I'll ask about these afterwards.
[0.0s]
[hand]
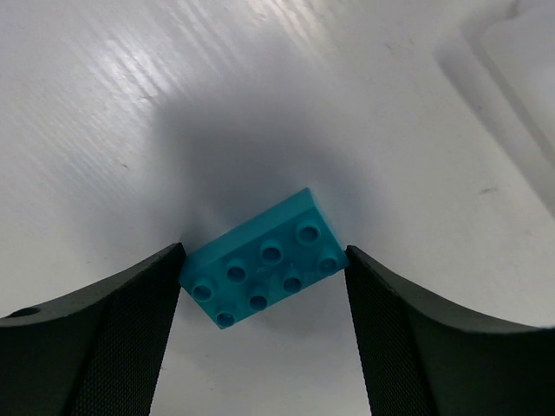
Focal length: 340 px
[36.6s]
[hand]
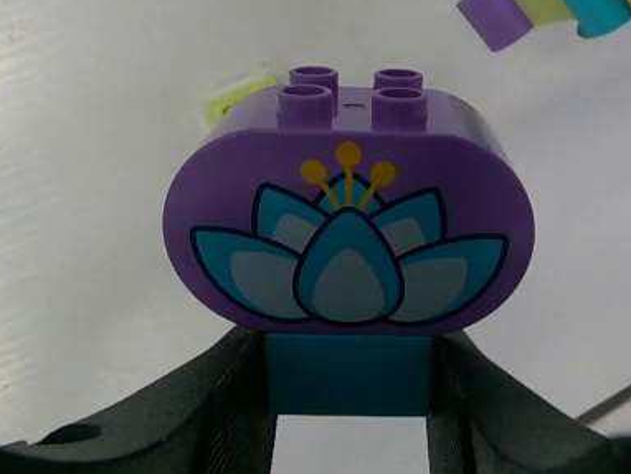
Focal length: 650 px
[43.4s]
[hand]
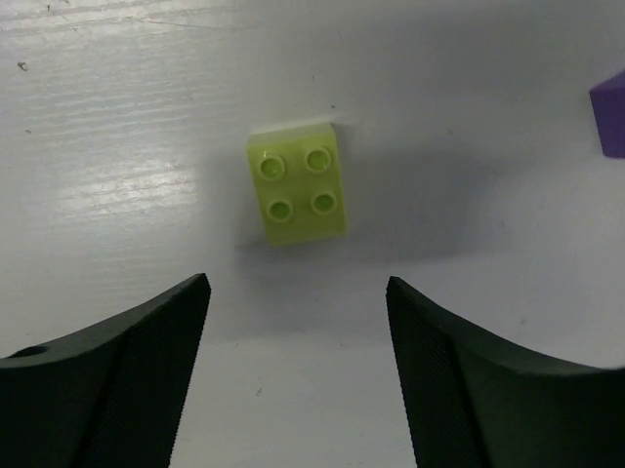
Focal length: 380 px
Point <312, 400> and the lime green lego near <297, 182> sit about 13.5 cm from each other.
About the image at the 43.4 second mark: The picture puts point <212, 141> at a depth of 14.6 cm.
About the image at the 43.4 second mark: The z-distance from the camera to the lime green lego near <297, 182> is 13.5 cm.
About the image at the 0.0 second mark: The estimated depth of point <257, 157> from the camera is 13.6 cm.
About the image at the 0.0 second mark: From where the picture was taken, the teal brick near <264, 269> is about 13.2 cm away.
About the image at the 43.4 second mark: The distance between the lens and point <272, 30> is 13.0 cm.
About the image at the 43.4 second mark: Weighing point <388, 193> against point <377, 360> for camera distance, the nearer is point <388, 193>.
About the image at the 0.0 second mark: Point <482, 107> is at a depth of 13.2 cm.
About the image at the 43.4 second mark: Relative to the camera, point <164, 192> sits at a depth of 15.4 cm.
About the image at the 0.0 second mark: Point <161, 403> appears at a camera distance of 19.0 cm.
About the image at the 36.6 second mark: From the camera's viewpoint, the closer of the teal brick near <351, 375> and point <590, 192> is the teal brick near <351, 375>.
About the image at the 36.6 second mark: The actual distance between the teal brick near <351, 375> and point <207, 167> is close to 4.8 cm.
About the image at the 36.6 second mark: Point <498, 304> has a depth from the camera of 11.3 cm.
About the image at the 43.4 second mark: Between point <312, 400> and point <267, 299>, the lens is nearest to point <267, 299>.
